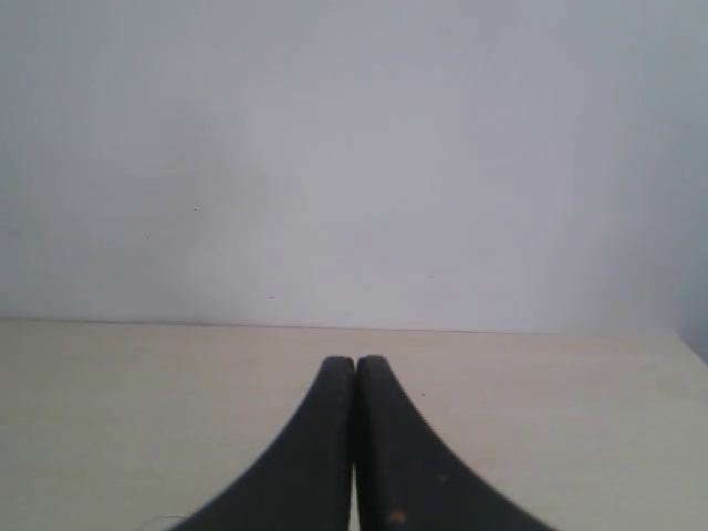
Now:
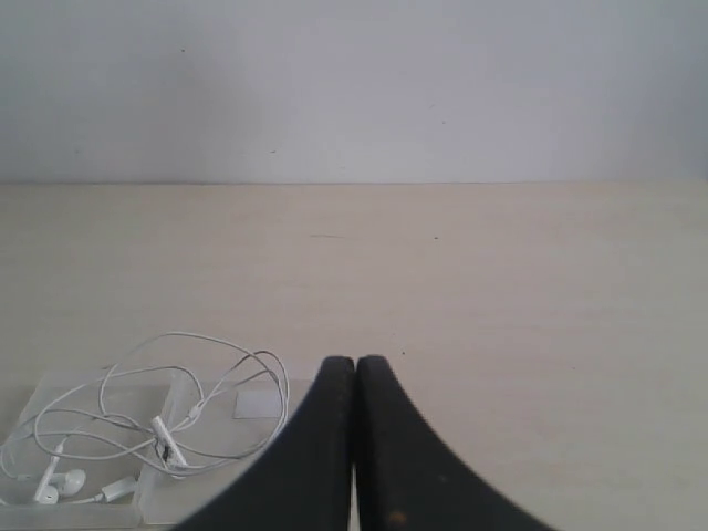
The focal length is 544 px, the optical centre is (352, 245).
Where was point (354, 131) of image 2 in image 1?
[349, 280]
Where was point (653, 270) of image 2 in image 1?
[628, 439]
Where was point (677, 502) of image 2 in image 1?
out of view
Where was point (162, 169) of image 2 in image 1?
[166, 308]
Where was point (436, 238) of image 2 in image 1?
[424, 394]
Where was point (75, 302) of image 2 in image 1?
[76, 461]
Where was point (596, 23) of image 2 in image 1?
[568, 201]
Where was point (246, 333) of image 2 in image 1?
hidden
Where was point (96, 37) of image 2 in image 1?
[119, 193]
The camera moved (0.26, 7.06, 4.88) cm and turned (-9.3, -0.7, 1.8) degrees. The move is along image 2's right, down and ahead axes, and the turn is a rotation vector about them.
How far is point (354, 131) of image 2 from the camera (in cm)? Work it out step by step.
Same point in image 1: (349, 280)
Lens distortion: small
Without the rotation = (349, 280) rotated by (9.3, 0.7, -1.8) degrees = (355, 191)
Disparity in y = 191 - 131 = 60 px
Pixels from centre = 191 - 245 = -54 px
Depth = (focal length * move down - pixels from centre * move ahead) / disparity = (544 * 7.06 - (-54) * 4.88) / 60 = (3840.64 - (-263.52)) / 60 = 4104.16 / 60 = 68.4 cm
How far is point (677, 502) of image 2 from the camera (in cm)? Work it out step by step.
Same point in image 1: out of view, so can't triangulate
Estimated depth ≈ 31.4 cm
